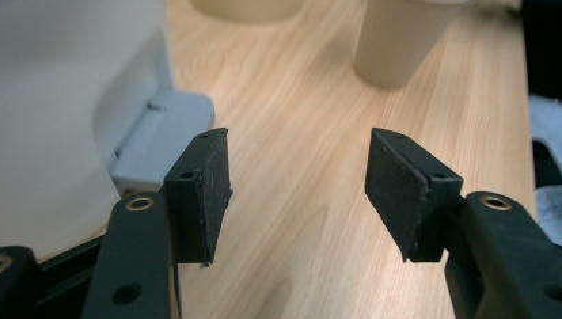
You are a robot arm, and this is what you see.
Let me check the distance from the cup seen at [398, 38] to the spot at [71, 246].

roughly 247 mm

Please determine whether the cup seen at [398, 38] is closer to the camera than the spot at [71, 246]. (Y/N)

N

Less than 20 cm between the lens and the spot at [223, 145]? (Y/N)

Y

